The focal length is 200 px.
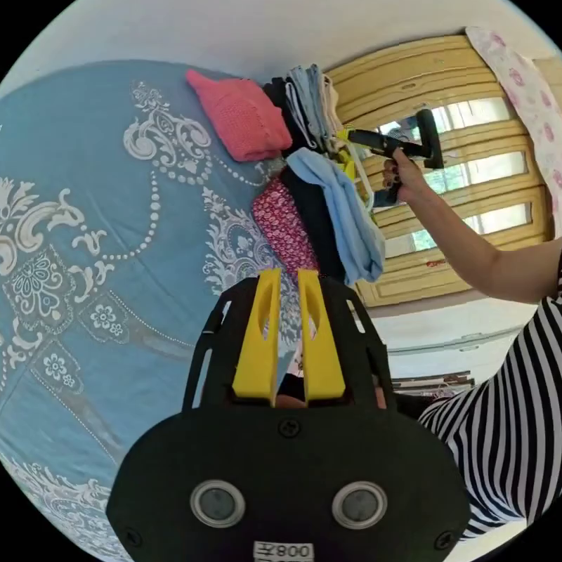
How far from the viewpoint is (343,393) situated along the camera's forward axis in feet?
0.201

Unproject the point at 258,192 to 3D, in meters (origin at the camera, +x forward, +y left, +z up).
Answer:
(0.571, 0.073, 0.274)

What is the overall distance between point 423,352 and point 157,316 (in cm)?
237.1

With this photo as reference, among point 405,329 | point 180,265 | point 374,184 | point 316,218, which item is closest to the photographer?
point 180,265

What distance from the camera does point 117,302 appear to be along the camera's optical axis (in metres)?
0.249

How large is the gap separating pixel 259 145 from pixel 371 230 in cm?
39.6

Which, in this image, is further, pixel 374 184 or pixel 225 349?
pixel 374 184

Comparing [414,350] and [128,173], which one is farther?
[414,350]

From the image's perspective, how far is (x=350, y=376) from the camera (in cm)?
6.5

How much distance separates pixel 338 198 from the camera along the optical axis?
1.371 ft

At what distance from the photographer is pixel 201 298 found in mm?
375

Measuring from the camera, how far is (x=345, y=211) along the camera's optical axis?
43.5 centimetres

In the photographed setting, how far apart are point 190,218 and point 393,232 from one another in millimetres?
1338

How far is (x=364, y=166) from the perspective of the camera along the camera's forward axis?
105.2 cm

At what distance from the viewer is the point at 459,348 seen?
1.457 metres

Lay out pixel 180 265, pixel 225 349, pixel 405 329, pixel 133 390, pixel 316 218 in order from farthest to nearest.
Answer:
pixel 405 329
pixel 316 218
pixel 180 265
pixel 133 390
pixel 225 349

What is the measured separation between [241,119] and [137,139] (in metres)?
0.280

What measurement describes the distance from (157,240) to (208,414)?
0.358m

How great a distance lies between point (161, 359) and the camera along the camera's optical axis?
0.287m

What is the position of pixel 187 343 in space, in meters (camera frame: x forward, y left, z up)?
(0.333, 0.174, -0.116)

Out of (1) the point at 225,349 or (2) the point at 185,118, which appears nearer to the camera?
(1) the point at 225,349

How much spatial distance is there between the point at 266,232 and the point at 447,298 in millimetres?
1773

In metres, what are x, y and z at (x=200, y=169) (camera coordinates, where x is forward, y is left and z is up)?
(0.413, 0.199, 0.270)
